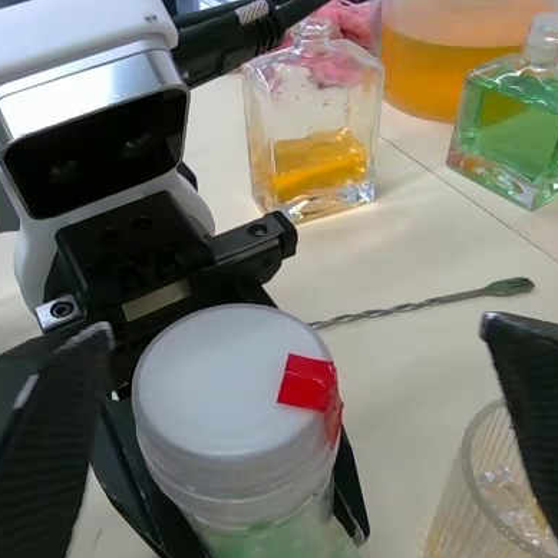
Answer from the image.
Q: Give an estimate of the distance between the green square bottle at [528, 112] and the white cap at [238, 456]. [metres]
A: About 0.394m.
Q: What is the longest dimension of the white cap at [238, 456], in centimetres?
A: About 4.5cm, I think.
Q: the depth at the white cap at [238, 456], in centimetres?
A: 9.9cm, roughly.
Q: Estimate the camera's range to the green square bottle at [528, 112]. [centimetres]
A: 39.6cm.
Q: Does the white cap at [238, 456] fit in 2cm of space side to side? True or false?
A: False
